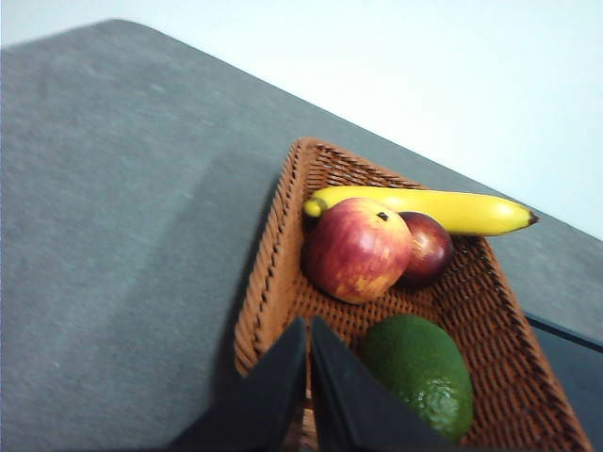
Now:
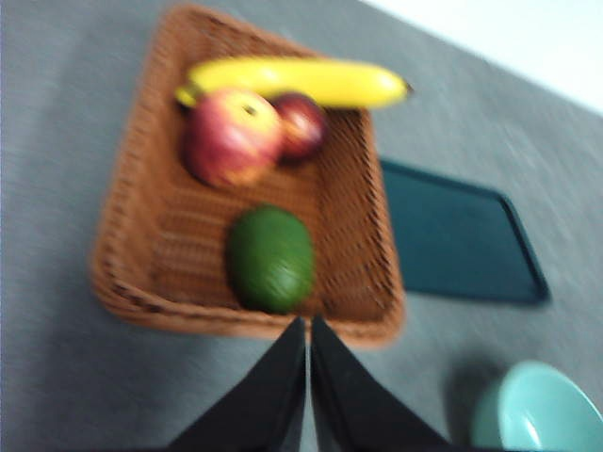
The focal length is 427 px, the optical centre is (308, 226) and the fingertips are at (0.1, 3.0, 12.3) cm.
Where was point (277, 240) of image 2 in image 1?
[428, 348]
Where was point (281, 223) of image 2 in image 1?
[429, 329]
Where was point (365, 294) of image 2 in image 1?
[530, 441]
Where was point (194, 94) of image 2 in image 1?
[321, 207]
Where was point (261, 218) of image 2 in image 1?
[403, 322]
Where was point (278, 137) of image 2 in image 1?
[409, 247]
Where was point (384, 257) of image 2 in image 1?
[550, 393]
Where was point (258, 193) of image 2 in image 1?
[377, 313]
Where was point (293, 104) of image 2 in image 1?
[417, 220]
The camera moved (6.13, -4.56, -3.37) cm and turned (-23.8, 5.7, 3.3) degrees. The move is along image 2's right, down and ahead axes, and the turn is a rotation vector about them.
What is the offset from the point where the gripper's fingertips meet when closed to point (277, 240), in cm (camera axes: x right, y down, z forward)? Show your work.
In image 1: (428, 348)
Lens distortion: small
Without the rotation = (428, 348) rotated by (23.8, -5.7, -3.3) degrees = (382, 161)
Shift in x = 382 - 277 = 105 px
Pixels from centre = 382 - 308 = 74 px
Depth = (focal length * move right - pixels from centre * move ahead) / shift = (427 * 6.13 - 74 * (-3.37)) / 105 = (2617.51 - (-249.38)) / 105 = 2866.89 / 105 = 27.3 cm
Right of the camera = (x - centre x) * depth / focal length = (277 - 308) * 27.3 / 427 = -2.0 cm
Down from the camera = (y - centre y) * depth / focal length = (240 - 226) * 27.3 / 427 = 0.9 cm
Offset = (right, down, depth) - fingertips = (-2.0, 0.9, 27.3) - (0.1, 3.0, 12.3) = (-2.1, -2.1, 15.0) cm
Would the fingertips close on that exact spot? no
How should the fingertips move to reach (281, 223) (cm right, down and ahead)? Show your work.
In image 1: (429, 329)
Lens distortion: small
Without the rotation = (429, 329) rotated by (23.8, -5.7, -3.3) degrees = (383, 143)
Shift in x = 383 - 281 = 102 px
Pixels from centre = 383 - 308 = 75 px
Depth = (focal length * move right - pixels from centre * move ahead) / shift = (427 * 6.13 - 75 * (-3.37)) / 102 = (2617.51 - (-252.75)) / 102 = 2870.26 / 102 = 28.1 cm
Right of the camera = (x - centre x) * depth / focal length = (281 - 308) * 28.1 / 427 = -1.8 cm
Down from the camera = (y - centre y) * depth / focal length = (223 - 226) * 28.1 / 427 = -0.2 cm
Offset = (right, down, depth) - fingertips = (-1.8, -0.2, 28.1) - (0.1, 3.0, 12.3) = (-1.9, -3.2, 15.8) cm
Would the fingertips close on that exact spot? no
